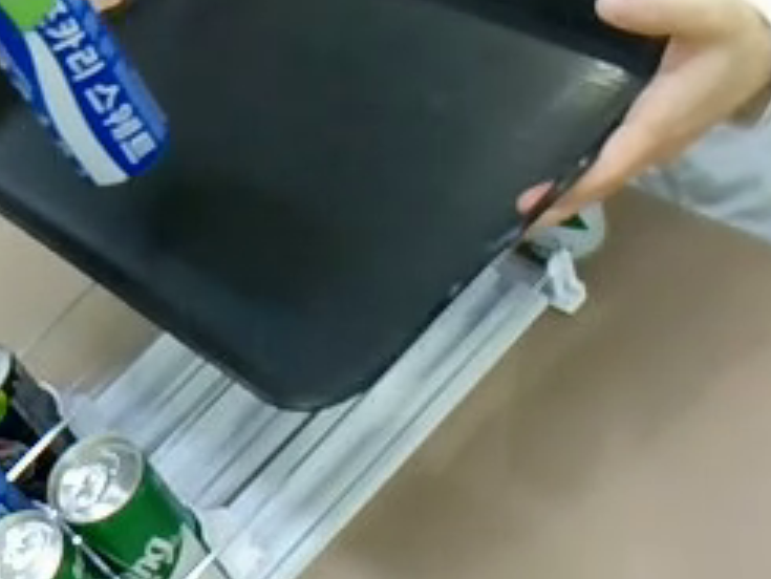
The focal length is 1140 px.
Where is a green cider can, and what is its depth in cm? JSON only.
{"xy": [108, 489], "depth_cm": 53.9}
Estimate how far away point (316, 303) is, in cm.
53.9
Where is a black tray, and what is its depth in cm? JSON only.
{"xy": [366, 80], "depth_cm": 60.9}
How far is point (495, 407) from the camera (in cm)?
66.9
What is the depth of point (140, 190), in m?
0.62
